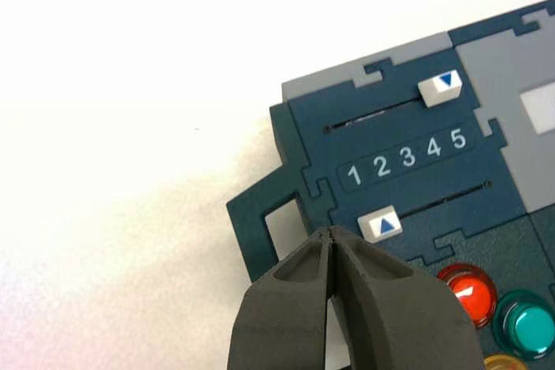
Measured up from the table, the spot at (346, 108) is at eighty-seven millimetres.
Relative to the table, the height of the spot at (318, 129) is eighty-seven millimetres.
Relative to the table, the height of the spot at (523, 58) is eighty-seven millimetres.
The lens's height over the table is two hundred sixty-one millimetres.
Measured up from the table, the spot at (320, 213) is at eighty-eight millimetres.
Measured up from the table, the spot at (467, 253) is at eighty-eight millimetres.
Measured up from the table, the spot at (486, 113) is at eighty-seven millimetres.
